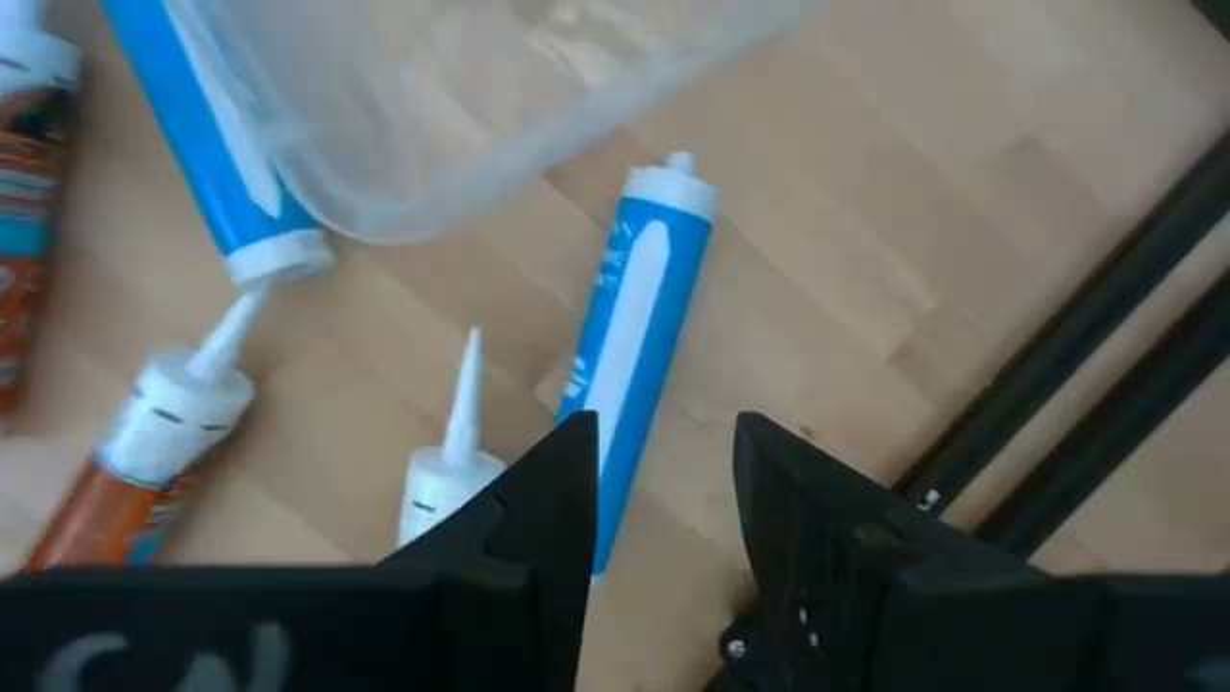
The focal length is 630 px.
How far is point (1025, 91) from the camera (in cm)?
33.0
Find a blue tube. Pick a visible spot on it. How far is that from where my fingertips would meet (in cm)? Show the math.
Where the fingertips would meet: at (676, 456), depth ≈ 10.9 cm
Blue tube: at (667, 204), depth ≈ 30.0 cm
Ahead = object depth − fingertip depth = 30.0 − 10.9 = 19.1 cm
Right of the fingertips ≈ 1.5 cm
Down from the fingertips ≈ -8.8 cm
Distance = √(ahead² + right² + down²) = √(19.1² + 1.5² + (-8.8)²) = 21.1 cm
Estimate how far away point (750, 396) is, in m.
0.358
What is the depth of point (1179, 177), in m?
0.334
